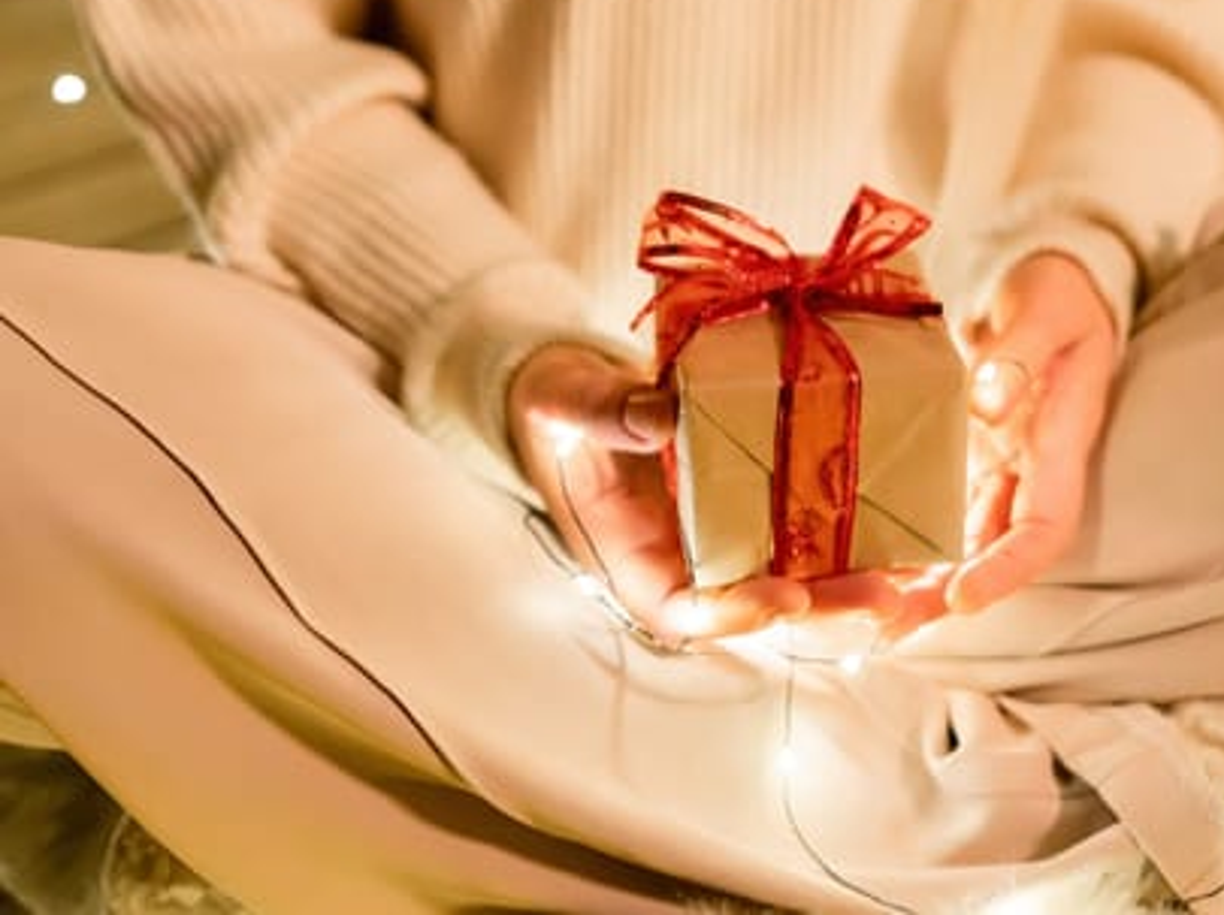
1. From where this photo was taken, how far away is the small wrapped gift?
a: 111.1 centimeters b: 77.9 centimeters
b
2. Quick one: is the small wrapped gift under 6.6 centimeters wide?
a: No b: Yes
a
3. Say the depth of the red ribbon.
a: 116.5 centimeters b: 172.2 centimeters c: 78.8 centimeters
c
